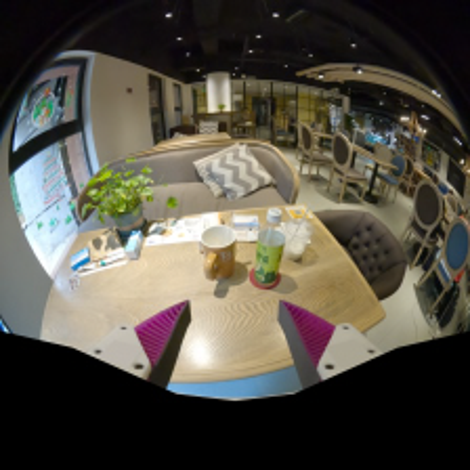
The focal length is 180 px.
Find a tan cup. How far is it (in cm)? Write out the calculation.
Position in the image: (221, 254)
Endpoints: (217, 225), (217, 278)
Size in pixels = 278 - 225 = 53 px
True size ≈ 13.7 cm
Depth = focal length * true size / size in pixels = 180 * 13.7 / 53 = 46.5 cm
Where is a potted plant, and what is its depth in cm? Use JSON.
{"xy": [116, 198], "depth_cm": 53.6}
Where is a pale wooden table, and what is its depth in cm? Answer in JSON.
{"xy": [126, 305], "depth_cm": 41.4}
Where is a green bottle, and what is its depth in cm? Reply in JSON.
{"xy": [269, 257], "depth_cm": 41.9}
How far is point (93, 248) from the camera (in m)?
0.550
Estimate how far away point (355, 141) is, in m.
4.636
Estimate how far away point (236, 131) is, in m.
4.765
